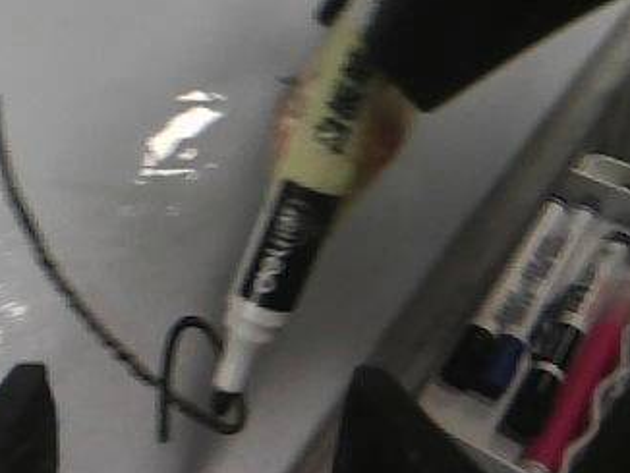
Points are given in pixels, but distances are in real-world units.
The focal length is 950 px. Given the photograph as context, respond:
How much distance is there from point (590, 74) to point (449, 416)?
17.2cm

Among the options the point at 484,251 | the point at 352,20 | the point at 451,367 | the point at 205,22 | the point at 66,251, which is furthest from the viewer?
the point at 451,367

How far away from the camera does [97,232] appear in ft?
0.83

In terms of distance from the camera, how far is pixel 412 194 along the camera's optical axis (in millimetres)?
328

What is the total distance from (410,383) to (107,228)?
10.4 centimetres

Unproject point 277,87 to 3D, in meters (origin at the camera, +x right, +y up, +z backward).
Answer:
(-0.012, 0.047, -0.299)

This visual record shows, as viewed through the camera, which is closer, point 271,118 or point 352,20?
point 352,20

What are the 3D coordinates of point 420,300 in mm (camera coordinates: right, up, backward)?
(33, -20, -316)

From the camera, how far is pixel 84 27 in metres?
0.26

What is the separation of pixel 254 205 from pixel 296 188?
87 mm

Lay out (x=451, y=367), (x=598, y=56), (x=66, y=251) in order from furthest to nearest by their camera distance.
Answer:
(x=451, y=367) → (x=598, y=56) → (x=66, y=251)

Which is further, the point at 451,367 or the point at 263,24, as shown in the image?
the point at 451,367

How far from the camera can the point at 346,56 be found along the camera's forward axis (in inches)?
7.55

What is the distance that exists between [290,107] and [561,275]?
1.141 ft

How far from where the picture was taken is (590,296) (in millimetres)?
512

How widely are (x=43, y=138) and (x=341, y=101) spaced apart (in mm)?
93

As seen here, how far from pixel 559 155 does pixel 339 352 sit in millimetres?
127

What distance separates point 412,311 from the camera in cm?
31.3

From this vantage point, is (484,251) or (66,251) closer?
(66,251)

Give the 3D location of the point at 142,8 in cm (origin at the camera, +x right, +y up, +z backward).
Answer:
(-5.0, 6.7, -27.1)

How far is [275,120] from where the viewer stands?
296 millimetres

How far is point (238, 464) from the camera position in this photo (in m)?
0.27

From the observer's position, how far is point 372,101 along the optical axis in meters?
0.20
